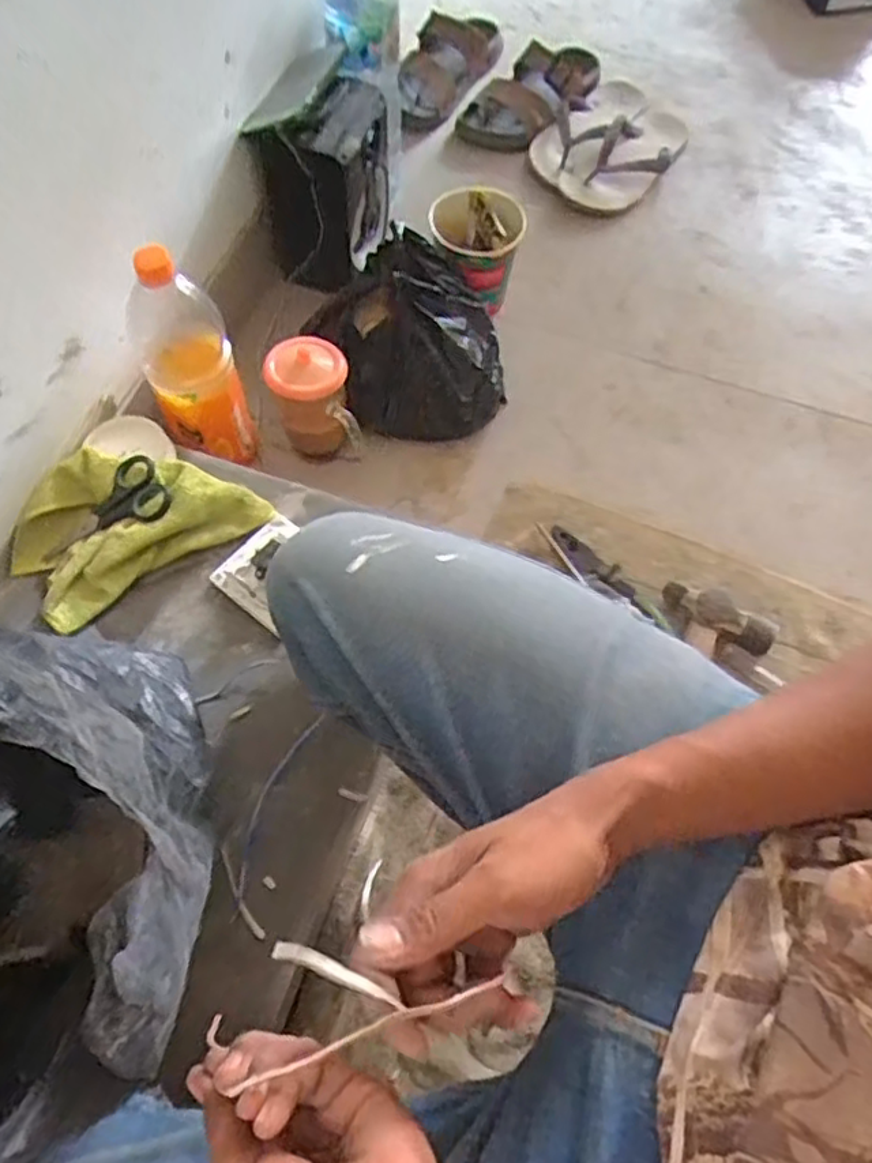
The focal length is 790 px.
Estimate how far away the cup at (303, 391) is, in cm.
81.2
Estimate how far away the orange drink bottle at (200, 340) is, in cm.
75.1
